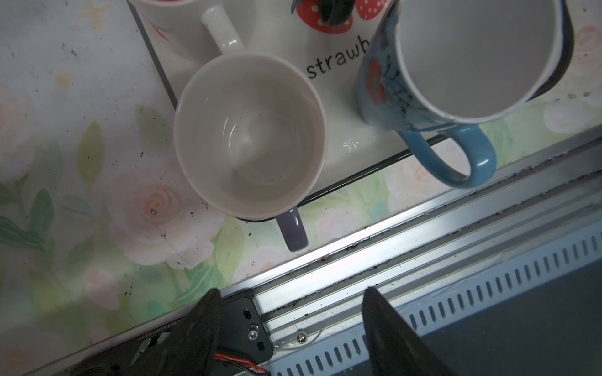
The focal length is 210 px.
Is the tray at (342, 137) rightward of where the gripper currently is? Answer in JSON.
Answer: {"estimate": true}
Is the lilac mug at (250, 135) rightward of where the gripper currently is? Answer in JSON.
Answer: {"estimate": false}
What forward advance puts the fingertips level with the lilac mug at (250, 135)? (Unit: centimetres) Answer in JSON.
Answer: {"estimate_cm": 13.9}
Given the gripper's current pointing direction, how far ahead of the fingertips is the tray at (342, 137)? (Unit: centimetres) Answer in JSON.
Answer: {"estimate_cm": 14.1}
